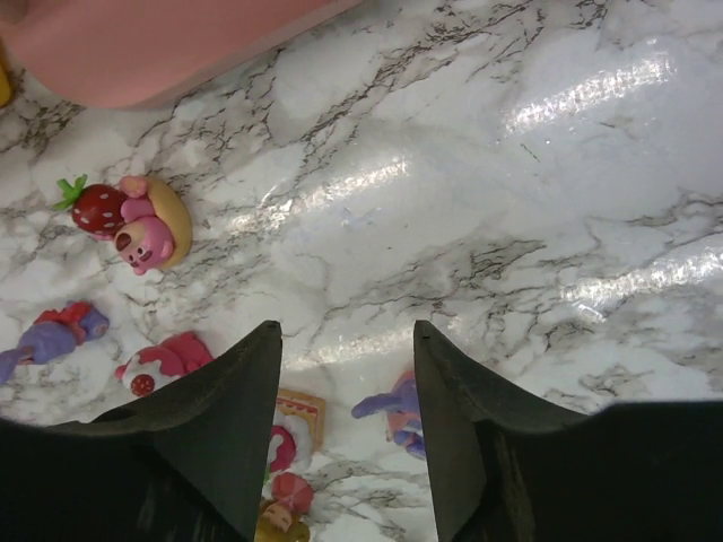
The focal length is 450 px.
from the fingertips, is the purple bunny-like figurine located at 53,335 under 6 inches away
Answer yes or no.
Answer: no
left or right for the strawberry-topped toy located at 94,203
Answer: The strawberry-topped toy located at 94,203? left.
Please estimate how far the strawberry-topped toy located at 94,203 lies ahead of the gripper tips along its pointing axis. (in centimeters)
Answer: Still 11.4 centimeters.
